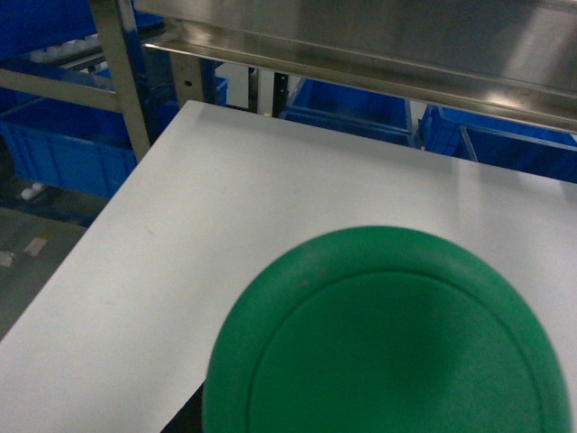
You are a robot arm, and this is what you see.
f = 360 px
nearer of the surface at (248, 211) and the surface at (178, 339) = the surface at (178, 339)
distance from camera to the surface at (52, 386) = 24 cm
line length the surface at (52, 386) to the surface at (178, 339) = 8 cm
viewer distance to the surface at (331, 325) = 7 cm
